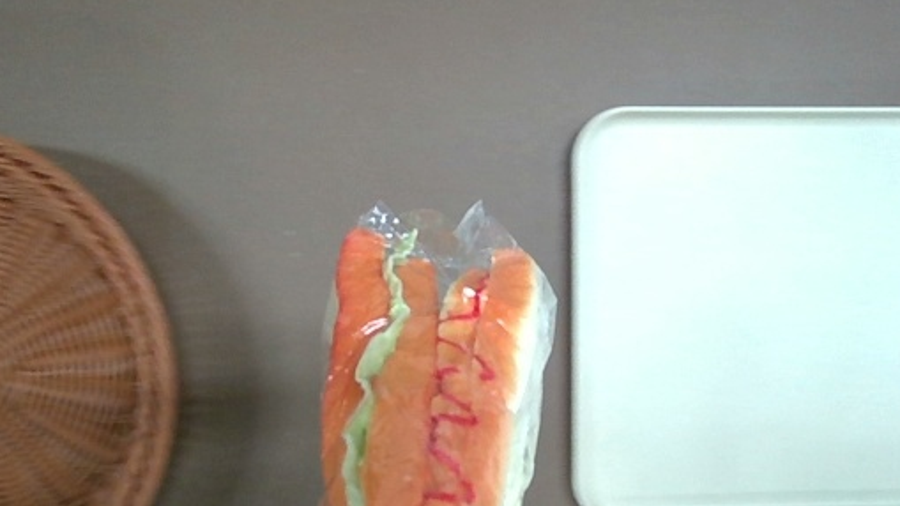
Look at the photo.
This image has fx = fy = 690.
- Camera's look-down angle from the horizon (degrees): 89 deg
